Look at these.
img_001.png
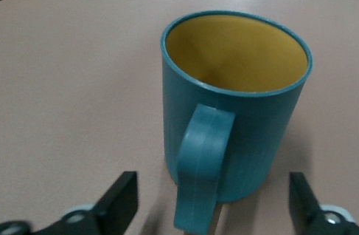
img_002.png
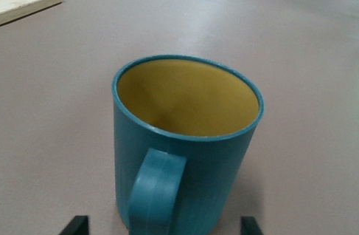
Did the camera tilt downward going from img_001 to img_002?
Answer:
no
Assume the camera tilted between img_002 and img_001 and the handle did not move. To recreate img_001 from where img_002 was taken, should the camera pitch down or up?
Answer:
down
